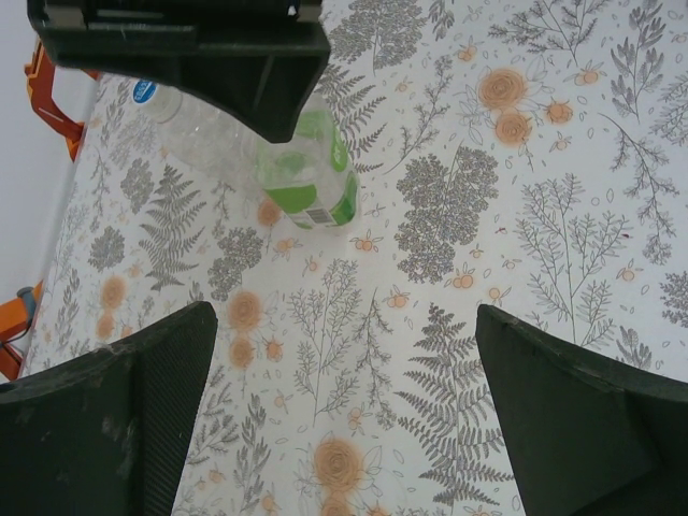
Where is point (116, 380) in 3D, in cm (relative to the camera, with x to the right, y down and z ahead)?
(-4.0, 2.2, 7.5)

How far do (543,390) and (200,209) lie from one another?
1.470 ft

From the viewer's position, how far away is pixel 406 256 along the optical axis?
38.1cm

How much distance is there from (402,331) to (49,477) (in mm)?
324

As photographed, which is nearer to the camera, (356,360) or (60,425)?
(60,425)

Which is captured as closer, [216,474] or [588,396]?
[588,396]

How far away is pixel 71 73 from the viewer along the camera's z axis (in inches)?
24.13

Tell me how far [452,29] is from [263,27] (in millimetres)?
317

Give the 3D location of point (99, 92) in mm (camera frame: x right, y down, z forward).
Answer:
(-348, -240, 604)

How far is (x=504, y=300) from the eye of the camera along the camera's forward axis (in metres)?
0.343

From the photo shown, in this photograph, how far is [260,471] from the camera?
392mm

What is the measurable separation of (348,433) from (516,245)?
0.216m

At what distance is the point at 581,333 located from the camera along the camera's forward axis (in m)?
0.318

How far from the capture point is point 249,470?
39.6 centimetres

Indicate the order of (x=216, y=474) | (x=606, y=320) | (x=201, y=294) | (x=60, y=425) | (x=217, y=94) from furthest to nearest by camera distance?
1. (x=201, y=294)
2. (x=216, y=474)
3. (x=606, y=320)
4. (x=217, y=94)
5. (x=60, y=425)

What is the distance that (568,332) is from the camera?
321mm

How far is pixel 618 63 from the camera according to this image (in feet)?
1.136
